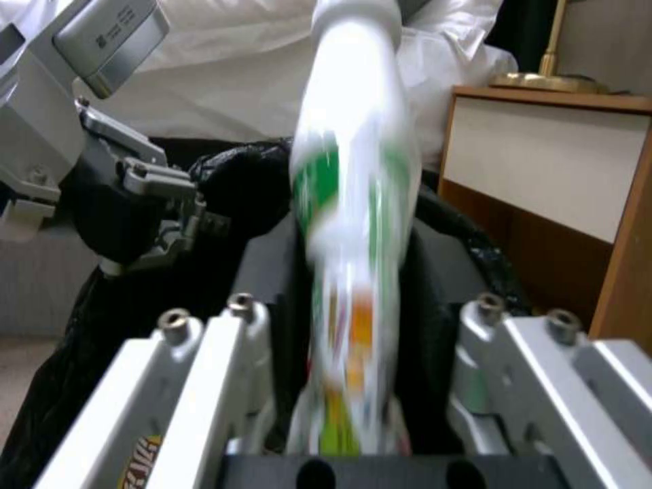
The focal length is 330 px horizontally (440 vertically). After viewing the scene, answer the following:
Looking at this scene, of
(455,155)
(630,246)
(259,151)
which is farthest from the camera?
(455,155)

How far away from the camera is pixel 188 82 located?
1.893 ft

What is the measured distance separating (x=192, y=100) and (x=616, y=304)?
76.6 cm

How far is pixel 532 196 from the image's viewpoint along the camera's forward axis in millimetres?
612

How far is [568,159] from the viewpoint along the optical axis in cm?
55.0

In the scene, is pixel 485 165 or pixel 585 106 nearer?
pixel 585 106

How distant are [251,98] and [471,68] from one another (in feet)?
1.696

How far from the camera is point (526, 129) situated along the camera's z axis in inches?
24.14

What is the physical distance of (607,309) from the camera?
0.526 meters

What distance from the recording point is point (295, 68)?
64.4 centimetres

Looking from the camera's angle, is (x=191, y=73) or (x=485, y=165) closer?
(x=191, y=73)

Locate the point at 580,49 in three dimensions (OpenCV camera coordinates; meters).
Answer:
(0.620, -0.362, 0.800)

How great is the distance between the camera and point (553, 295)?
2.860 ft

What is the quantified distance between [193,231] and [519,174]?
2.059 ft

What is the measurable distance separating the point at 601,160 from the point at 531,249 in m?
0.456

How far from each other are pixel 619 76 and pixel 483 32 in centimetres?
30.3

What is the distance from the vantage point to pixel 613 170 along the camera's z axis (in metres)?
0.494

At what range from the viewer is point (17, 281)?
1.941 feet

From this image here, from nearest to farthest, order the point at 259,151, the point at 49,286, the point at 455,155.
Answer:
the point at 259,151, the point at 49,286, the point at 455,155

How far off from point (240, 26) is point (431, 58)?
43.0cm

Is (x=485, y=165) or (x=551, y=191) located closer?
(x=551, y=191)

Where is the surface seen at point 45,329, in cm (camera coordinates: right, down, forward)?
(-54.4, 12.1, 63.2)

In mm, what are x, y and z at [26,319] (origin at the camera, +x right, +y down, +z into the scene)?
(-566, 103, 617)
